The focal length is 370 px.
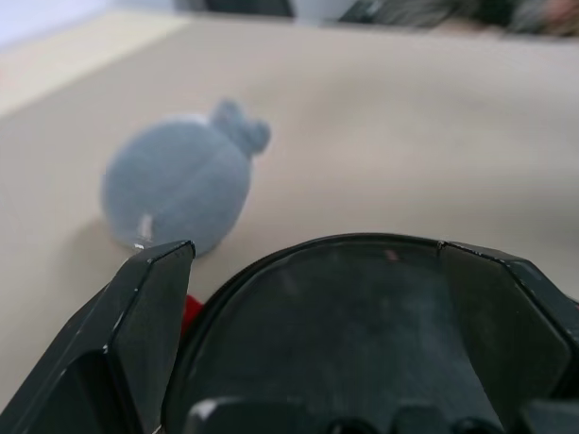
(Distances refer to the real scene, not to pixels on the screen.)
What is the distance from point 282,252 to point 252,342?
5.5 cm

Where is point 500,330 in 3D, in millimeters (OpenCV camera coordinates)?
(43, 24, 76)

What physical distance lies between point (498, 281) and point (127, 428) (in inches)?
3.03

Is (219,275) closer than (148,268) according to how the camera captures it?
No

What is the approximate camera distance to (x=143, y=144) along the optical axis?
195 millimetres

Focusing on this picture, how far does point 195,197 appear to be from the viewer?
0.196m

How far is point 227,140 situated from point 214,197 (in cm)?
3.2

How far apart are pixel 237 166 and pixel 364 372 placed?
0.120 metres

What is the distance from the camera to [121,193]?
0.643 feet

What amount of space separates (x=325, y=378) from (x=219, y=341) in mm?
51

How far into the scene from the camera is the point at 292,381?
15.9 centimetres

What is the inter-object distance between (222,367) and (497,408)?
0.383 ft

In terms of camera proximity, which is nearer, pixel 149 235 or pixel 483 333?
pixel 483 333

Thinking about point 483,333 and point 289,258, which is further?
point 289,258

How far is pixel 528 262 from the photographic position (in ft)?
0.253

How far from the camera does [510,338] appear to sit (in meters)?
0.073

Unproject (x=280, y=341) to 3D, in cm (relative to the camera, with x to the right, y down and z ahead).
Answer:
(-0.4, 5.8, 17.2)

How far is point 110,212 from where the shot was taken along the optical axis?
0.650 ft

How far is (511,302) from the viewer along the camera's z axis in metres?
0.073

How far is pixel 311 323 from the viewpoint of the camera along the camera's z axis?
0.179m

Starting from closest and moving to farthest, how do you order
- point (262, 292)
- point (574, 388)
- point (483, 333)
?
point (574, 388) < point (483, 333) < point (262, 292)

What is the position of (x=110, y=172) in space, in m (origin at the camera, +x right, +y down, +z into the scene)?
(-0.096, -0.024, 0.199)

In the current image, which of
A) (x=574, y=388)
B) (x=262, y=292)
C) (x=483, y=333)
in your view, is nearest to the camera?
(x=574, y=388)
